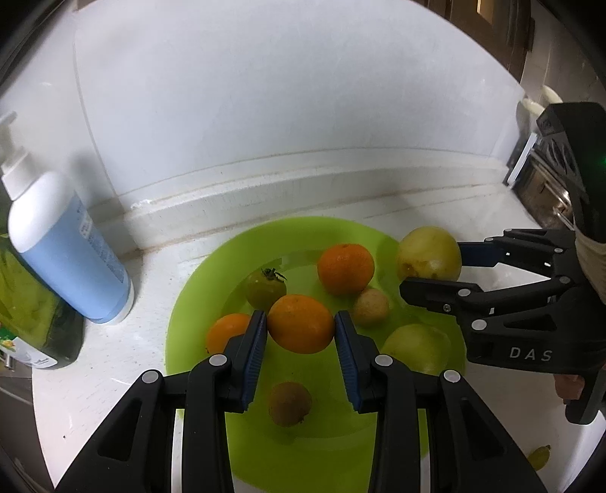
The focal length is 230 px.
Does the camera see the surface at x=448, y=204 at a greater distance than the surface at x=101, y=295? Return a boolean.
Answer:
True
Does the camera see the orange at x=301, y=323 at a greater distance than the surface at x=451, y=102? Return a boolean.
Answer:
False
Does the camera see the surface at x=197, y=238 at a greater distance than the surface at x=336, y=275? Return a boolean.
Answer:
True
